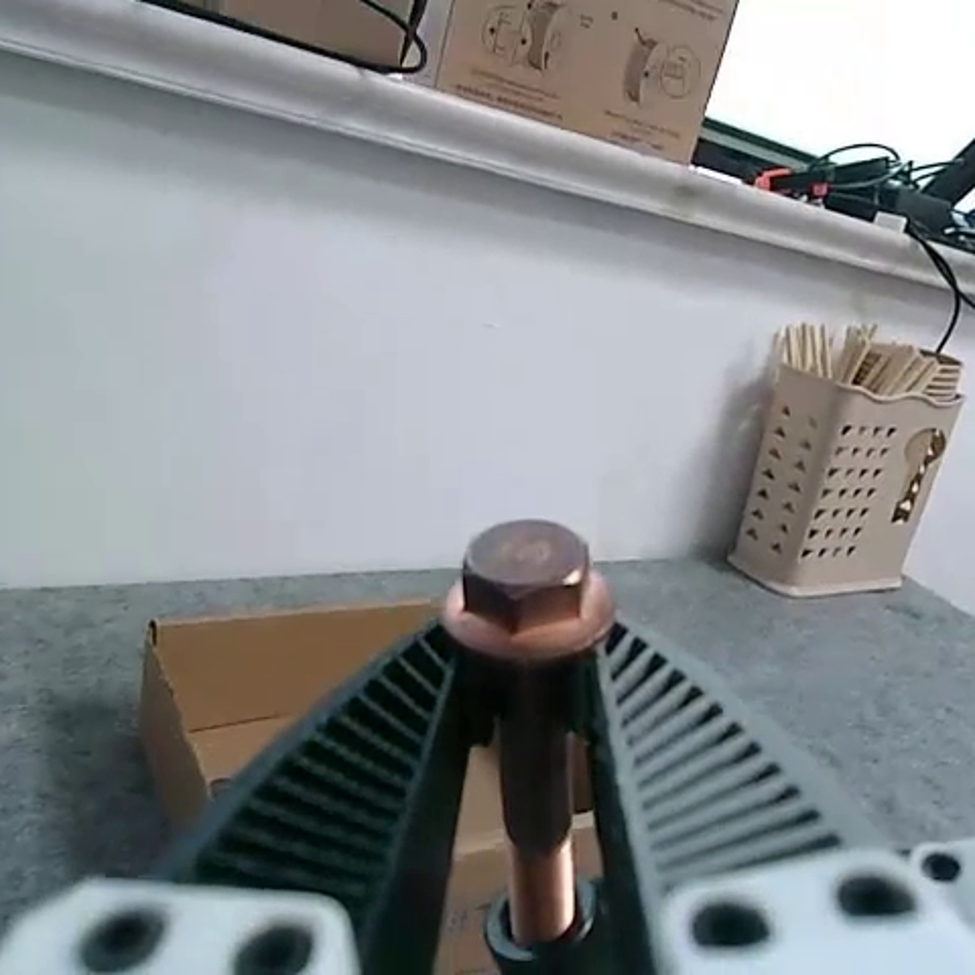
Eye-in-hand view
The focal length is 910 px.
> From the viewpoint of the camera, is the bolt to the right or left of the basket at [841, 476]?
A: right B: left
B: left
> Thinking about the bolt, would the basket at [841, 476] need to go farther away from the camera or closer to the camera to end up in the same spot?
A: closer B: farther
A: closer
